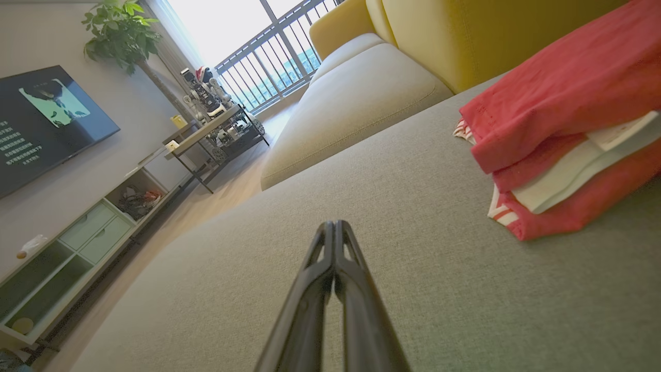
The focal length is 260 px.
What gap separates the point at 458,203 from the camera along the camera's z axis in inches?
8.12

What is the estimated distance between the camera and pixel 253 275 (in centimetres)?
28.4

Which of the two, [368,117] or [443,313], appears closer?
[443,313]

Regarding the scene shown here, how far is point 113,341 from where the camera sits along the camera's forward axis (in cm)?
36.0

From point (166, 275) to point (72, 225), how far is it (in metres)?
2.011

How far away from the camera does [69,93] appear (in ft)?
7.234

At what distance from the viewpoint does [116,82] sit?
105.16 inches

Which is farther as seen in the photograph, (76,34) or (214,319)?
(76,34)

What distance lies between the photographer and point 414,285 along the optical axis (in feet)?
0.578

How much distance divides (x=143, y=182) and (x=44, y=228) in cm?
74.5

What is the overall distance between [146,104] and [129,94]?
6.98 inches

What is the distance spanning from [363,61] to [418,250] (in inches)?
44.62

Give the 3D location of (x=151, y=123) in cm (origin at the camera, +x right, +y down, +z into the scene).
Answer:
(-200.9, -69.1, 283.2)

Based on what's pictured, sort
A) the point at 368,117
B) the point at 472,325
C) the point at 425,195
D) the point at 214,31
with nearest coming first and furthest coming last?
the point at 472,325, the point at 425,195, the point at 368,117, the point at 214,31

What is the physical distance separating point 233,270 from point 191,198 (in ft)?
8.024

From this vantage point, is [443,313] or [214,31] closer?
[443,313]

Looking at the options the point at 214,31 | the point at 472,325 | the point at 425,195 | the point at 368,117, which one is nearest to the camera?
the point at 472,325

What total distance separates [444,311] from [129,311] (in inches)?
19.21

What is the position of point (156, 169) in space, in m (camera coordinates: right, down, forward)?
(-1.608, -0.149, 2.350)

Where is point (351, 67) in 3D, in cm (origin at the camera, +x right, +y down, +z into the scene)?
(9.6, -53.0, 115.5)

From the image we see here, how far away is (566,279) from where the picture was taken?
0.132 metres

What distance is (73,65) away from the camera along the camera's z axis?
92.63 inches

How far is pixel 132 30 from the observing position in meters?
2.587
